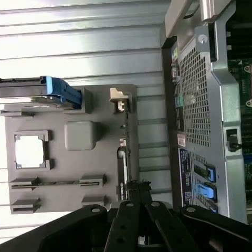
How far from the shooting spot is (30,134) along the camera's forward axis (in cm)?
32.7

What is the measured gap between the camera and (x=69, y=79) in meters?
0.348

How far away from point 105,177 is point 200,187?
6.40 inches

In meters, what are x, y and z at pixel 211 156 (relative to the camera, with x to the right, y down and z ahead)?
(0.088, 0.032, 0.211)

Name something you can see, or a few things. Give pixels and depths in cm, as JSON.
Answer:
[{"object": "gpu", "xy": [123, 162], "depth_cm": 26.8}, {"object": "tray", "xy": [64, 168], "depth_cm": 34.0}, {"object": "hard drive", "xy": [22, 86], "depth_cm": 19.0}]

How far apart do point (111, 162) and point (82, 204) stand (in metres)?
0.079

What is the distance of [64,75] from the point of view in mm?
347

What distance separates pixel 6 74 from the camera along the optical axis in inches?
13.69

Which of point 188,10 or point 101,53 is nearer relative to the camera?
point 188,10

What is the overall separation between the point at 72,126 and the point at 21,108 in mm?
101

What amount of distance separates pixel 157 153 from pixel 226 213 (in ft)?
0.561

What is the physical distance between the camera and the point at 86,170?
34.1cm

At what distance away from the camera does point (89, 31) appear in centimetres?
34.6

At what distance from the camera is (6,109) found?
28.6 cm

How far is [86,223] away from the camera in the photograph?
0.093 meters

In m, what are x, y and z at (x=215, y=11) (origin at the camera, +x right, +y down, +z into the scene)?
(0.080, -0.102, 0.183)

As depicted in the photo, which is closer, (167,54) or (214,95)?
(214,95)

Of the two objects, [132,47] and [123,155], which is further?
[132,47]
